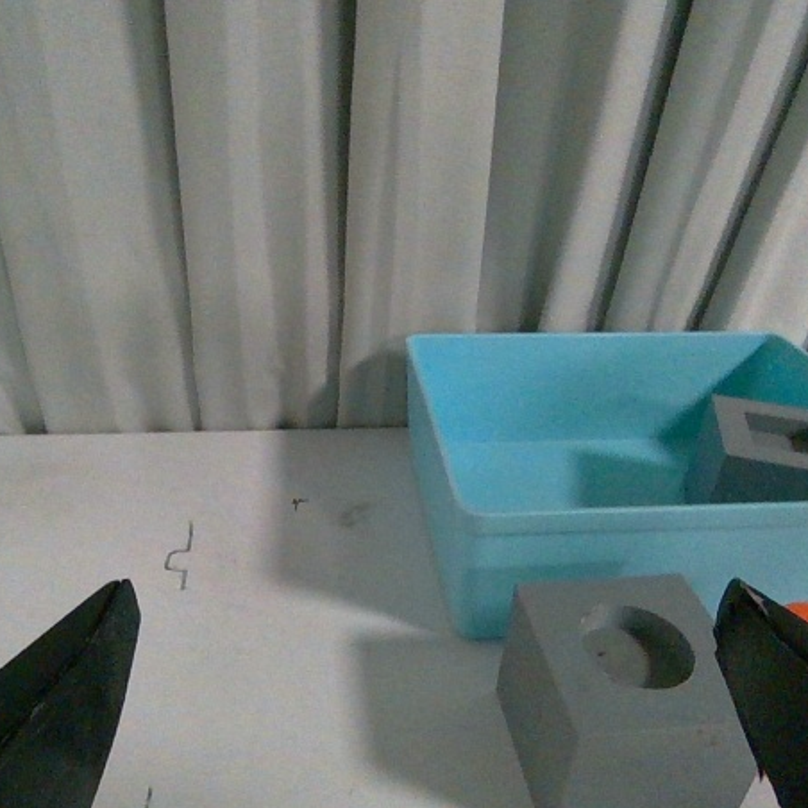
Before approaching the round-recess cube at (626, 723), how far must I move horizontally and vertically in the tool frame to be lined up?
103 mm right, then 173 mm down
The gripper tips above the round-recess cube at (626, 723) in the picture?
yes
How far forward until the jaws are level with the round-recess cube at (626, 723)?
112 mm
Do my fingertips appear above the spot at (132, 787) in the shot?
yes
